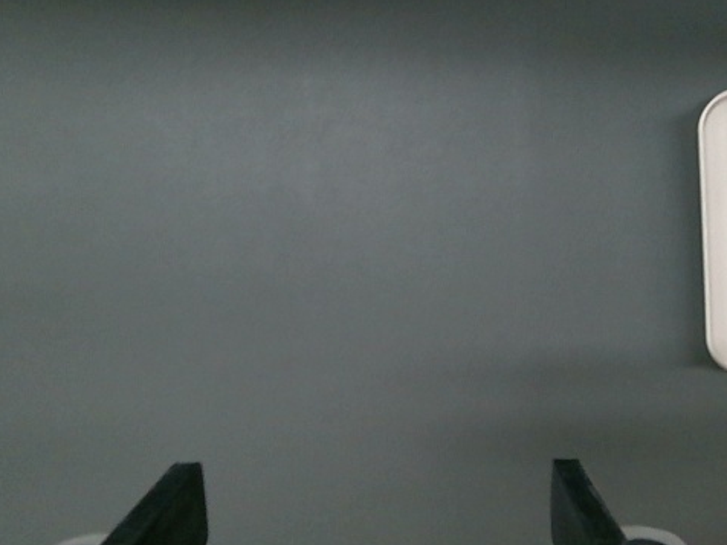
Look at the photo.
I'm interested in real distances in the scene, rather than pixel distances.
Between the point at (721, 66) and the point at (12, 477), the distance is 83 cm.
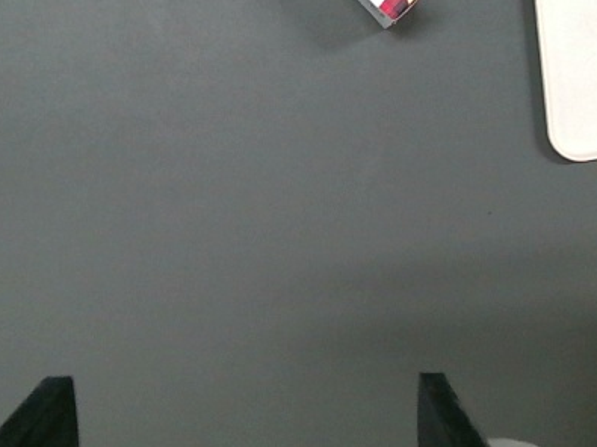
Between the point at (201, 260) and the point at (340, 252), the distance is 15 cm.
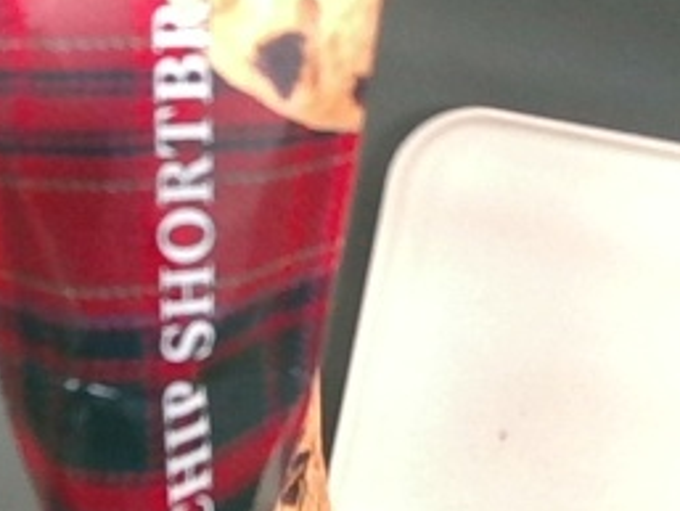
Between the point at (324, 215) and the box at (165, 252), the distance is 2 cm.
